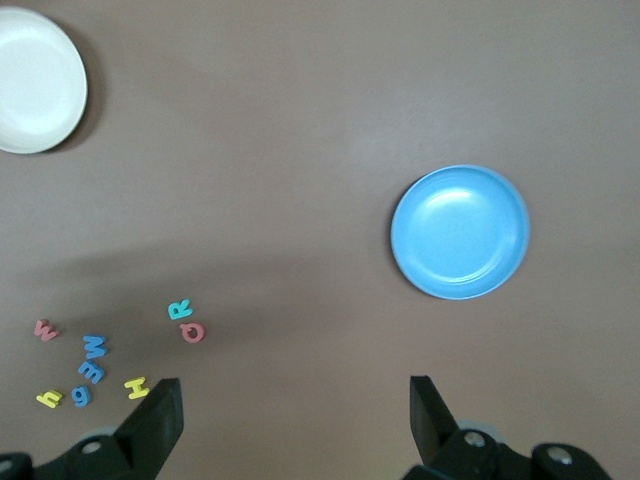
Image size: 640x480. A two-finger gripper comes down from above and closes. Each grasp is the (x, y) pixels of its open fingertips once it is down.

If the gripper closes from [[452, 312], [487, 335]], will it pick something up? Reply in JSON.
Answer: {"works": false, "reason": "misses"}

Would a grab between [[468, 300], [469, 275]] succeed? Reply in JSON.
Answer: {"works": true}

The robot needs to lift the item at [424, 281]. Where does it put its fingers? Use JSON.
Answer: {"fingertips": [[429, 299], [441, 271]]}

